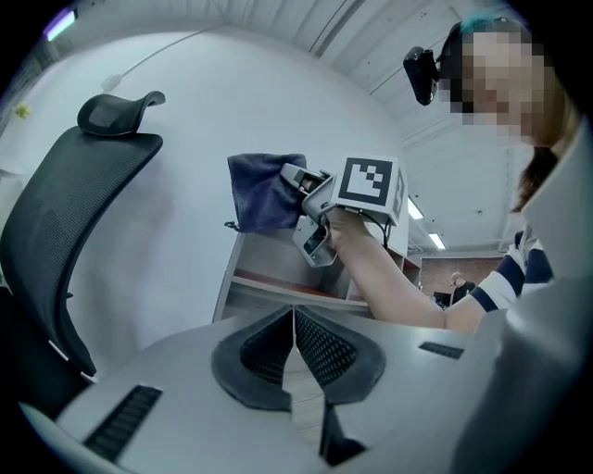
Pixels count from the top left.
* **camera proximity the point at column 190, row 214 vs the point at column 246, row 197:** the point at column 246, row 197
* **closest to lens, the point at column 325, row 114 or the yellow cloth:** not found
* **point-to-point distance the cloth near column 266, row 191–the point at column 332, row 280:** 34.2cm
